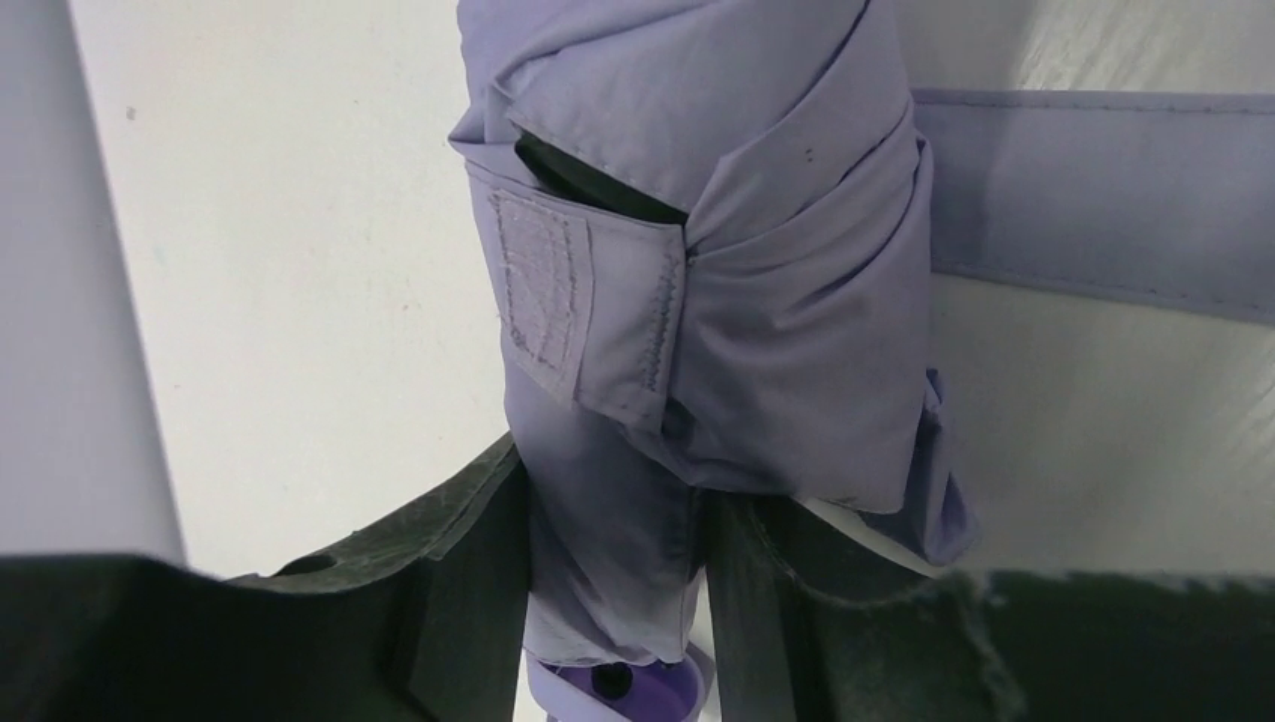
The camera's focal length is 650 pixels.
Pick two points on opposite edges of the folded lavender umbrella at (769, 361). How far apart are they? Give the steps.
Real span ≈ 7.4 cm
Edges: (504, 361), (926, 361)
Span in the image = 926 - 504 = 422 px
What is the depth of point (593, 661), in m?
0.143
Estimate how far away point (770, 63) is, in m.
0.090
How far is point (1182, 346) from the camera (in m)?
0.096
